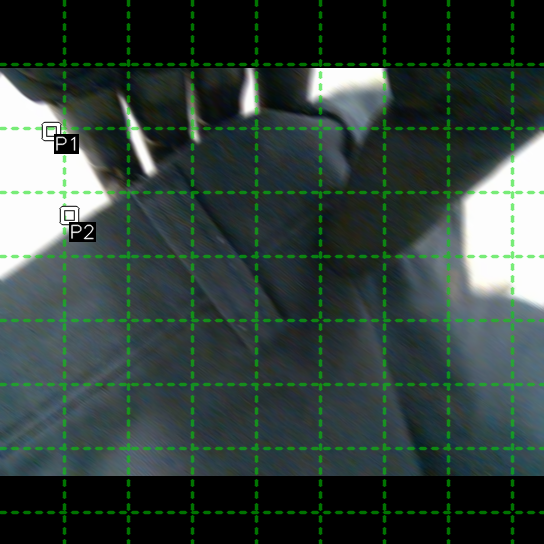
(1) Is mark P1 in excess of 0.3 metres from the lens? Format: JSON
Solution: {"estimate": true}
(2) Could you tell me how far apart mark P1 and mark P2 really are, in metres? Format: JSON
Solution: {"estimate_m": 0.109}
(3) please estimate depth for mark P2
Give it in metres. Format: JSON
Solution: {"estimate_m": 0.457}
